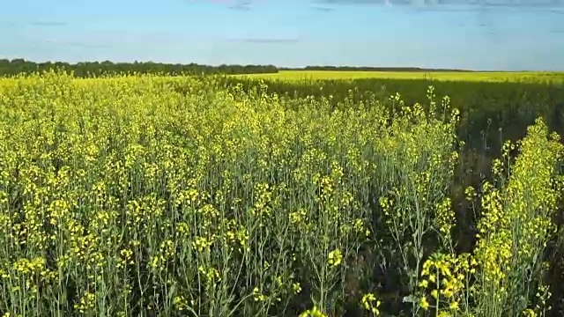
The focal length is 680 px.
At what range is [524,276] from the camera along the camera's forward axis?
5.73 meters

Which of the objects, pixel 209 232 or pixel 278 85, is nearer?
pixel 209 232

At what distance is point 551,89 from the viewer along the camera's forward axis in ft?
66.8

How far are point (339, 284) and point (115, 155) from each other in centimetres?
545

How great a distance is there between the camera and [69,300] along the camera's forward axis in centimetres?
615

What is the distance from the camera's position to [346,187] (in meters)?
8.62

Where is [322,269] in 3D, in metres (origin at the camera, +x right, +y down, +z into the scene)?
(0.32, 0.87, 5.33)

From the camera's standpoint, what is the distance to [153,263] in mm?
5141

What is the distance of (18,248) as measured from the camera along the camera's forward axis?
20.1 feet

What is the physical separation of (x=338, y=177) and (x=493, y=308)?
10.0 feet

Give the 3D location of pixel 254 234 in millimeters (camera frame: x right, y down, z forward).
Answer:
(-312, 856, 7609)

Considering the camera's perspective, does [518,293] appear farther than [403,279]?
No

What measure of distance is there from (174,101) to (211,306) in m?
13.8

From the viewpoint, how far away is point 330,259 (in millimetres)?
4070

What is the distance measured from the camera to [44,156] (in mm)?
9391

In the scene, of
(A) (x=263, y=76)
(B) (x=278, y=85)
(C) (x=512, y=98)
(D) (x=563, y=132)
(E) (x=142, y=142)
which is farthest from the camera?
(A) (x=263, y=76)

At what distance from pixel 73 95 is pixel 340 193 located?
1456 cm

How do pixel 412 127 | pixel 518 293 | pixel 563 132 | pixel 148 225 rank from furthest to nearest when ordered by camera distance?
pixel 563 132, pixel 412 127, pixel 148 225, pixel 518 293

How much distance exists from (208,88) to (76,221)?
1799 centimetres

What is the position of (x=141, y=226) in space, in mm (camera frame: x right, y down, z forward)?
(-1663, 808, 8016)

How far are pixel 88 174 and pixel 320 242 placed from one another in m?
3.25

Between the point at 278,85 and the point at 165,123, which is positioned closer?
the point at 165,123

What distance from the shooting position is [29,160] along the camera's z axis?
32.9 feet
